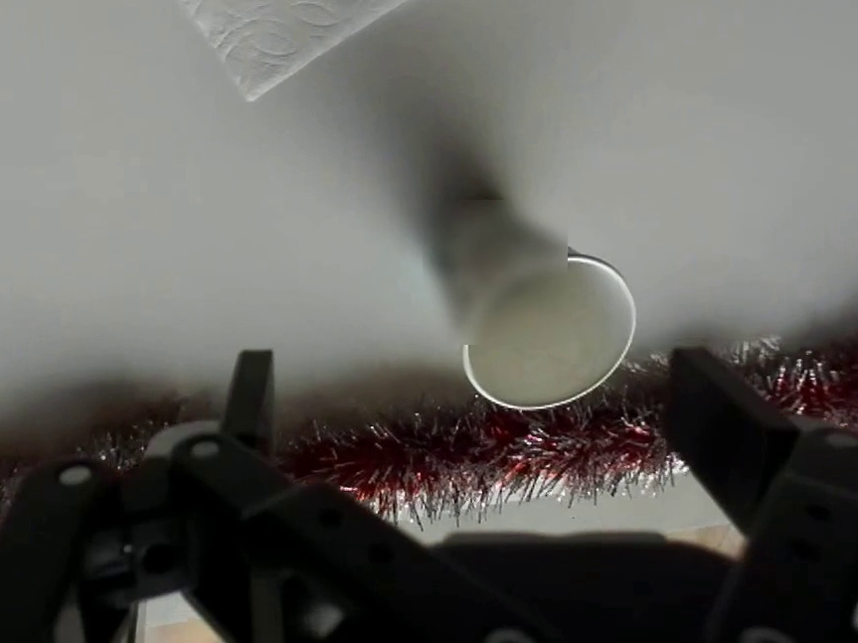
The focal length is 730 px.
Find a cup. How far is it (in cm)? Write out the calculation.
Location: (541, 296)
Opposite edges: (476, 390), (561, 245)
Size in the image = √((561 - 476)² + (390 - 245)²) = 168 px
True size ≈ 8.8 cm
Depth = focal length · true size / size in the image = 730 · 8.8 / 168 = 38.2 cm
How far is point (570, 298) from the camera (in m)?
0.361
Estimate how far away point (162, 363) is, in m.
0.458
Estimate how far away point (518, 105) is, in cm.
41.8
